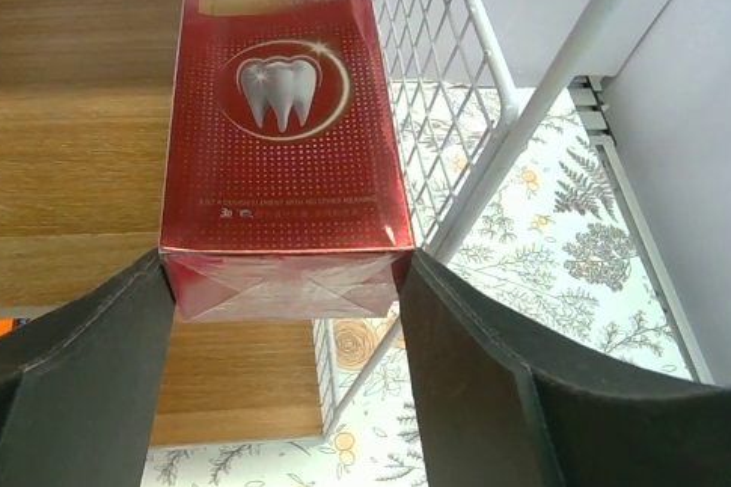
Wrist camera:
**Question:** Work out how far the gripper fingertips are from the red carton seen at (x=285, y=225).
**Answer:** 0.8in.

